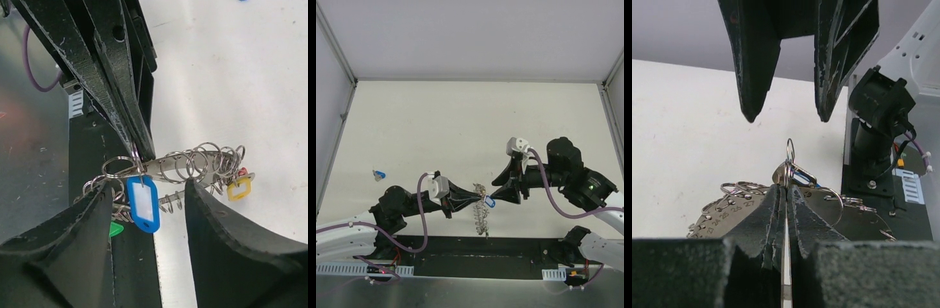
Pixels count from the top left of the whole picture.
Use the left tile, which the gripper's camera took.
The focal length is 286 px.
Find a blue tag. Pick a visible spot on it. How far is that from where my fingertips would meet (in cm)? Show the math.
Where the fingertips would meet: pixel (148, 186), depth ≈ 14.9 cm
Blue tag: pixel (143, 202), depth ≈ 18.2 cm
Forward = object depth − fingertip depth = 18.2 − 14.9 = 3.3 cm
Right of the fingertips ≈ -0.4 cm
Down from the fingertips ≈ 1.5 cm
Distance = √(forward² + right² + down²) = √(3.3² + (-0.4)² + 1.5²) = 3.6 cm
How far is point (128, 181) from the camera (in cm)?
18.0
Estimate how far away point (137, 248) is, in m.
0.383
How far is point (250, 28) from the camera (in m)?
0.467
